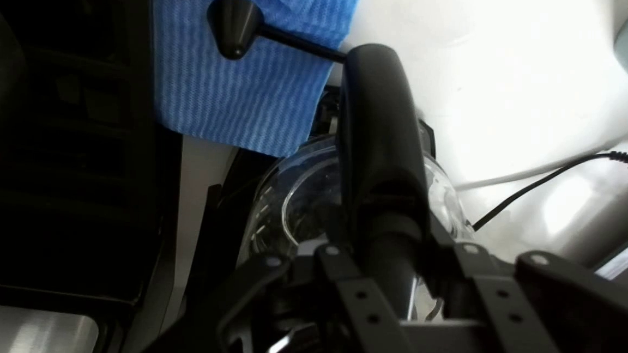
Question: How far back from the lens is pixel [553, 219] in cm? Leave out the unit.
Answer: 40.4

Question: What's the camera depth reading for pixel [206, 127] in cm? Leave out the unit.
Answer: 29.0

Question: Say the depth of pixel [171, 253]. Report lengths in cm. Leave out the unit.
Answer: 42.6

Question: Based on this photo, what's the distance between pixel [553, 219] and pixel [592, 148] in cm? Leave out the unit.
Answer: 9.0

